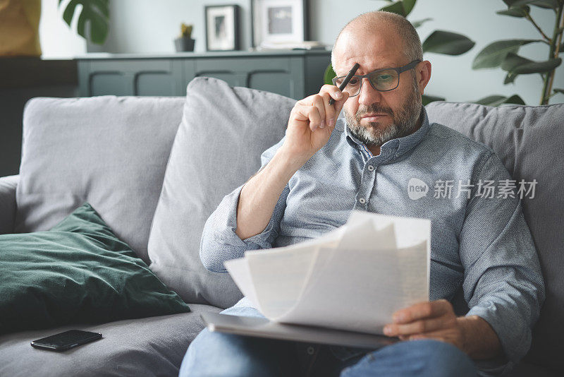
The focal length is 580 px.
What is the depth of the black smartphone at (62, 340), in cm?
120.3
